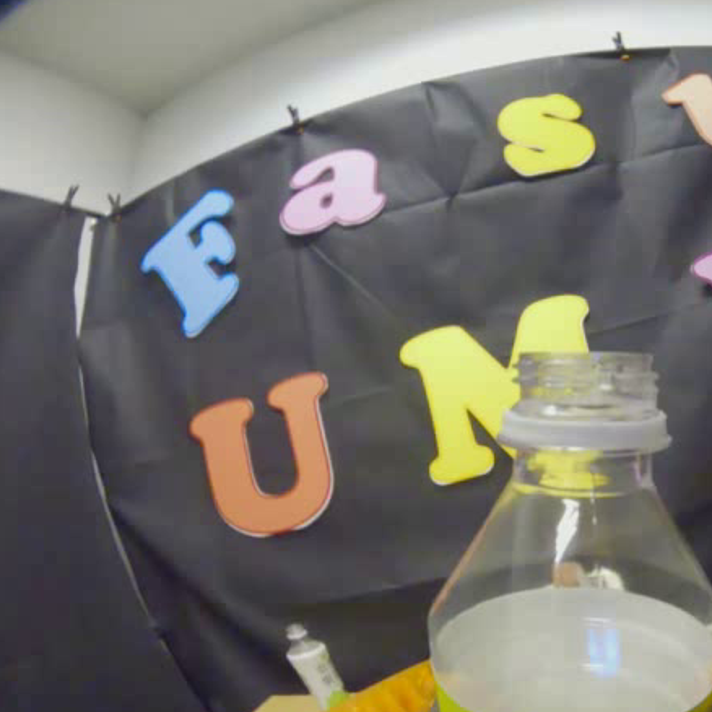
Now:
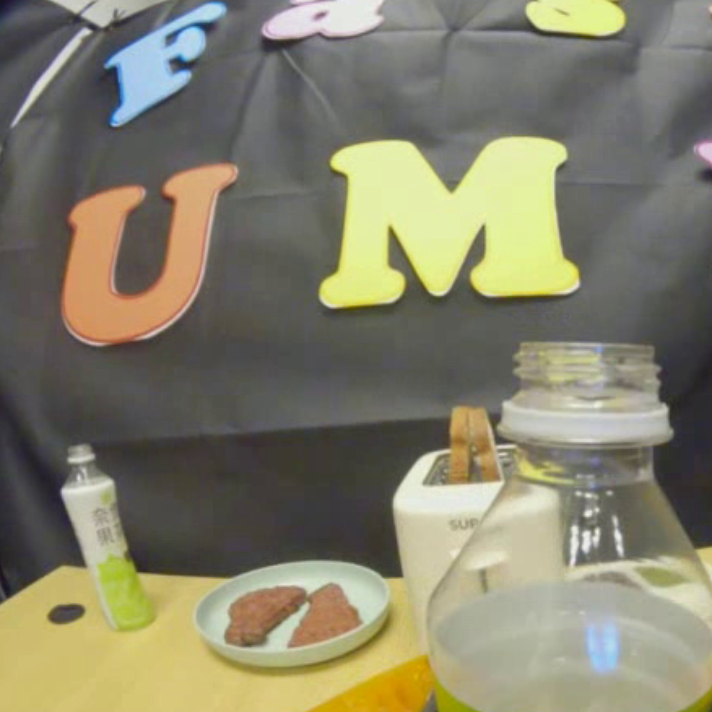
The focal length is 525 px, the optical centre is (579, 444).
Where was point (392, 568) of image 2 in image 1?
hidden
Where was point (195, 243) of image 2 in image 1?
[315, 446]
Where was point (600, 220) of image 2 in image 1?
hidden
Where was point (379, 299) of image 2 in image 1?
[477, 472]
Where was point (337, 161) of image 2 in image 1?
[405, 357]
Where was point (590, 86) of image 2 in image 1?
[588, 226]
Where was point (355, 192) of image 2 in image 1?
[430, 383]
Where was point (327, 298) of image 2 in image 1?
[437, 477]
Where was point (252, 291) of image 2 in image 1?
[376, 479]
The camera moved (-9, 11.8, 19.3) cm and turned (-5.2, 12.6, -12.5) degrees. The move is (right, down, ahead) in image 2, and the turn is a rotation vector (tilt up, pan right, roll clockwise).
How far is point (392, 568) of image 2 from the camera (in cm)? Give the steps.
In image 1: hidden, so can't triangulate
Estimated depth ~ 61.2 cm
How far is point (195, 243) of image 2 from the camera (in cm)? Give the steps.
In image 1: (315, 446)
Lens distortion: too large to triangulate
Estimated depth ~ 50.5 cm
